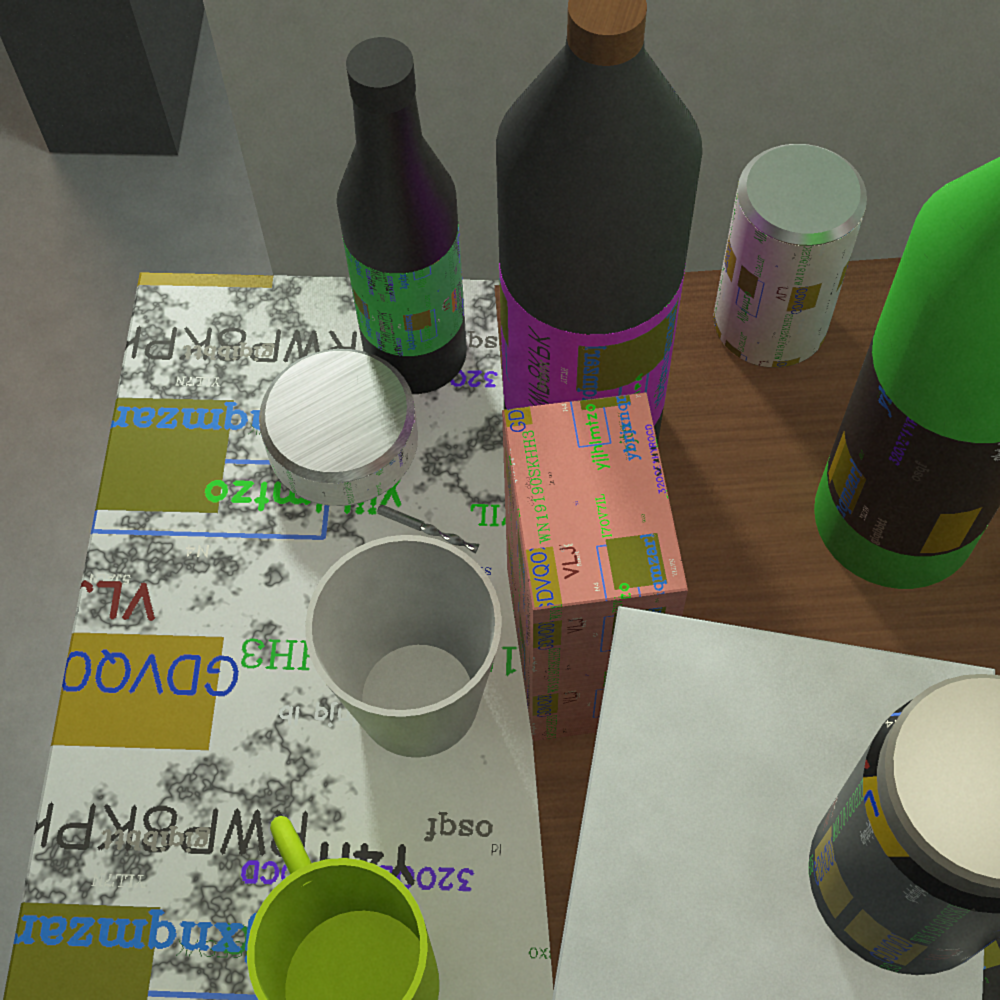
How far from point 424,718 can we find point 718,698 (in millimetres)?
158

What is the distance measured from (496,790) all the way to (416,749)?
0.153ft

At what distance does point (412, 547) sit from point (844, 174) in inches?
11.66

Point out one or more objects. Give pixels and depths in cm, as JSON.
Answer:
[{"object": "bottle", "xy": [400, 225], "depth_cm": 71.8}]

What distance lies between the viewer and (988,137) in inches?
45.92

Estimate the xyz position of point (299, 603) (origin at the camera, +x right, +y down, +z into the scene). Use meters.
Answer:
(-0.107, 0.055, 0.788)

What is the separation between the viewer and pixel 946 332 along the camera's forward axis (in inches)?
23.46

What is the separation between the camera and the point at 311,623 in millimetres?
674

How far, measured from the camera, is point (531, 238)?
0.633m

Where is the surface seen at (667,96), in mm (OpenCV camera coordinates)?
(68, -163, 599)

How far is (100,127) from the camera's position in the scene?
1.997 meters

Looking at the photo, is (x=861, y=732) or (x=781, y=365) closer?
(x=861, y=732)

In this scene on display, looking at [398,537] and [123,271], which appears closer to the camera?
[398,537]

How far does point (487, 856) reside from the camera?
0.723m

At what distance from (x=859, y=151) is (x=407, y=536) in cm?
66.4

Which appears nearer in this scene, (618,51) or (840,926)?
(840,926)

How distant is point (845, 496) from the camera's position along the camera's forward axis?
747 mm

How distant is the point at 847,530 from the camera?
30.08 inches
